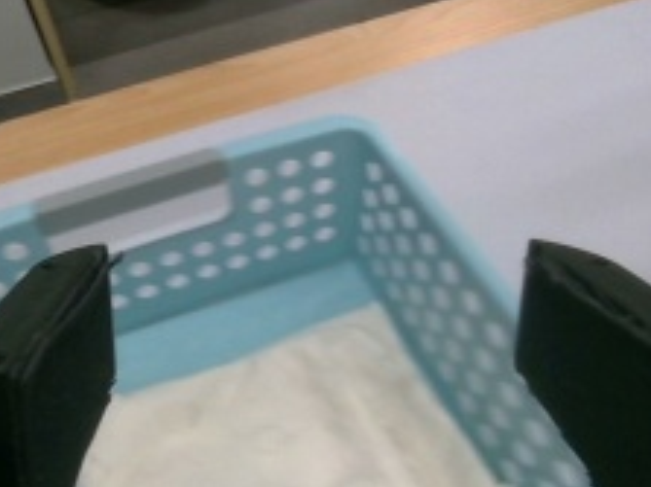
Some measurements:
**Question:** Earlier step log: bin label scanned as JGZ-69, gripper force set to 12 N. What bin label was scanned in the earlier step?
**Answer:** The scanned bin label was JGZ-69.

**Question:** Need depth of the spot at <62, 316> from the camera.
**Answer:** 0.079 metres

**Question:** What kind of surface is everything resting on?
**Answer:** It rests on a pale, flat surface with a light wood-coloured strip along its far edge.

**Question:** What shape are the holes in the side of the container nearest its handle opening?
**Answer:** They are round.

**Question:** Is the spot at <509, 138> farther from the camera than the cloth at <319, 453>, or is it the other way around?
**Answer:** The spot at <509, 138>

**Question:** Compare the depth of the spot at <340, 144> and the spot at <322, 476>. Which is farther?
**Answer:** The spot at <340, 144>

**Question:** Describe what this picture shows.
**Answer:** A gripper with two dark fingers is held over a blue perforated plastic basket with a pale, crinkled cloth-like material in the bottom.

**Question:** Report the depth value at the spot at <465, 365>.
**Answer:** 0.251 metres

